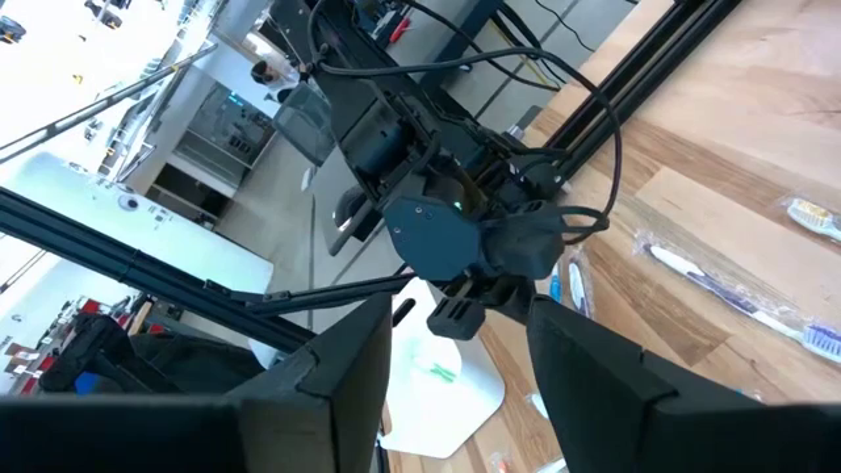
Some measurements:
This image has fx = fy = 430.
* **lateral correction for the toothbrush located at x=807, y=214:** right
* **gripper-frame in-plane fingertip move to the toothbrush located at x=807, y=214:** right: 11.6 in; down: 1.7 in
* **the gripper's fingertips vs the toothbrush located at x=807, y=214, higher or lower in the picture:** lower
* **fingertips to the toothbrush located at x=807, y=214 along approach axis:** 8.8 in
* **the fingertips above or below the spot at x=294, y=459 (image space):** above
